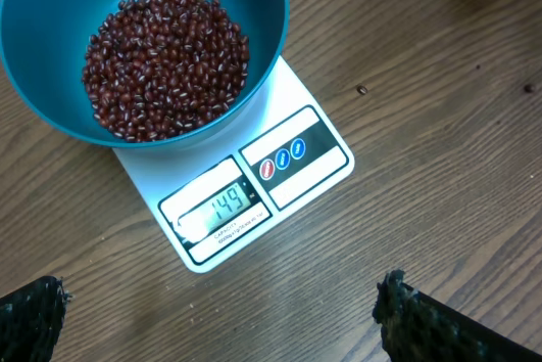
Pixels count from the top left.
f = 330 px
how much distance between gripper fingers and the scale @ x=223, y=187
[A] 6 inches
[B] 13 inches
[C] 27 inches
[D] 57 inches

A

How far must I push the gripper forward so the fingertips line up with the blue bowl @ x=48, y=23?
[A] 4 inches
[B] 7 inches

B

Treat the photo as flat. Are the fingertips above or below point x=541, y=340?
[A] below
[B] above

B

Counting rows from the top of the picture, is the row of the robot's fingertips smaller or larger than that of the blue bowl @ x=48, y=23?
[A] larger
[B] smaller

A

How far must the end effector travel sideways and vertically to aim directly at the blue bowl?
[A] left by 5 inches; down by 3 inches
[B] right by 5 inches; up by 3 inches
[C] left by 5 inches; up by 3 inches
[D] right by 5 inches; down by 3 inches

C

